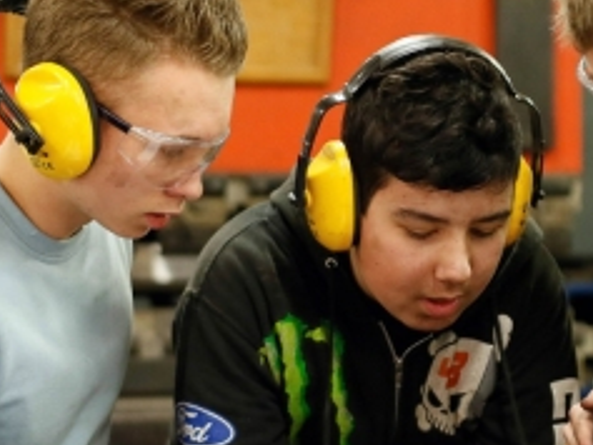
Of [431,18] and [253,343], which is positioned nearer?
[253,343]

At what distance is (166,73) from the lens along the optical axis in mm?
1761

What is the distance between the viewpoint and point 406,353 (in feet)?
6.41

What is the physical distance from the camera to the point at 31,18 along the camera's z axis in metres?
1.83

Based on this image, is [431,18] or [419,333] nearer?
[419,333]

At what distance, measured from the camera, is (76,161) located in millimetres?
1726

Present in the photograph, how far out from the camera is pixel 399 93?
1831mm

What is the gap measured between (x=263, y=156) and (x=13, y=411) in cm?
217

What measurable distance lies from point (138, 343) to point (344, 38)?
3.01 ft

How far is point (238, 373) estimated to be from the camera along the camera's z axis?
1857 millimetres

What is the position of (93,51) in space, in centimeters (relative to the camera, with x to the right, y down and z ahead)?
(-23, -19, 177)

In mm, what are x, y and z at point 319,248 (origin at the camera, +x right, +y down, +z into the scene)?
(28, 33, 1932)

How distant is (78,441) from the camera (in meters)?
1.83

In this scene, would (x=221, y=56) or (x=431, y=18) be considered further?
(x=431, y=18)

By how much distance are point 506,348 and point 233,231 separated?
38 cm

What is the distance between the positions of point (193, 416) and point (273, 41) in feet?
6.84

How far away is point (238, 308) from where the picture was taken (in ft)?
6.18

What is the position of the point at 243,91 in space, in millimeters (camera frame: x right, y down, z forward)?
(-127, -321, 3848)

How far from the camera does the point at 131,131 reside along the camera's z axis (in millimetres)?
1753

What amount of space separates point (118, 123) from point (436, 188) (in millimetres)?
366

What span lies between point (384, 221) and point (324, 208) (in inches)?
2.8
